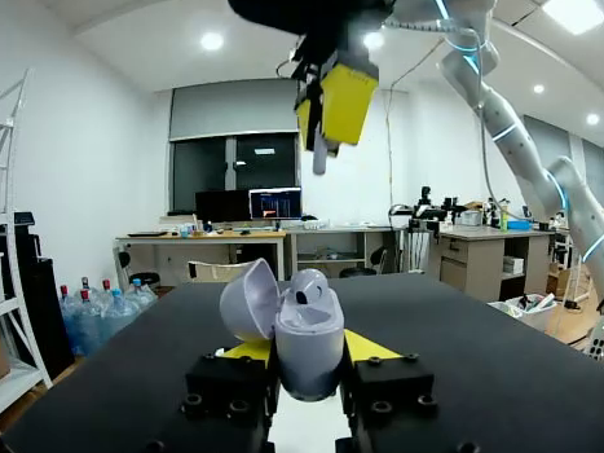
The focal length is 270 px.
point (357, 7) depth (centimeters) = 12.3
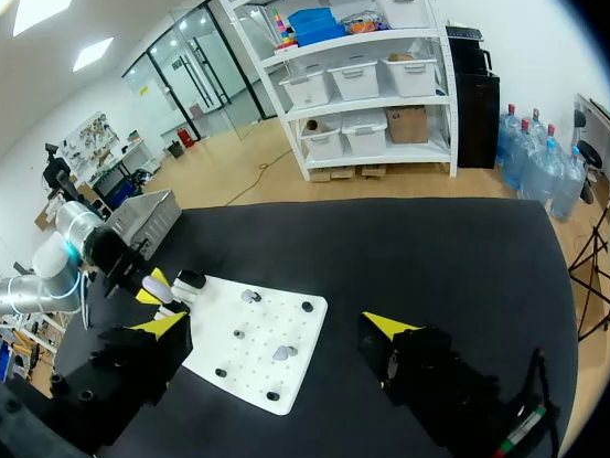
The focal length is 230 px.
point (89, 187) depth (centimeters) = 232.2
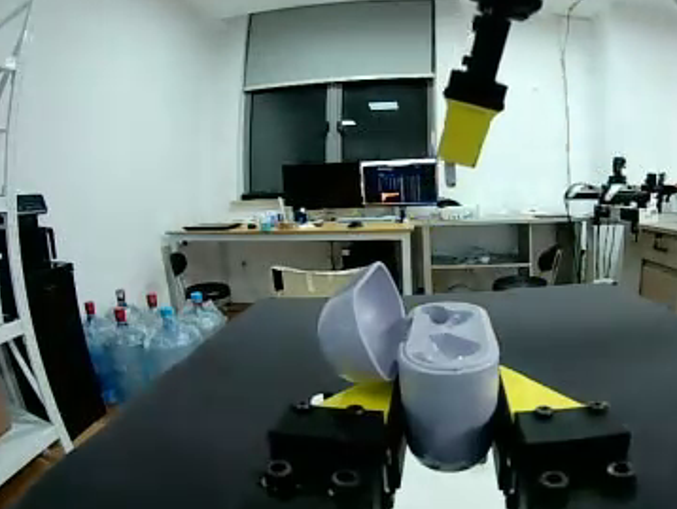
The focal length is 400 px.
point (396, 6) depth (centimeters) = 270.2
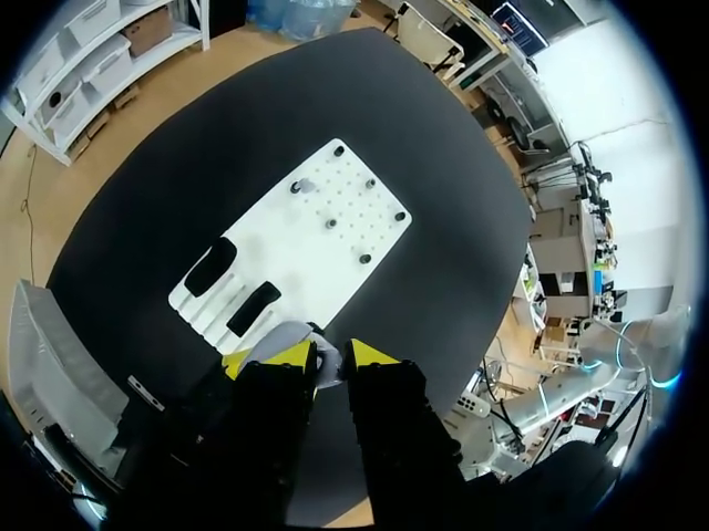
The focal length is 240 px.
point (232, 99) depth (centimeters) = 24.9
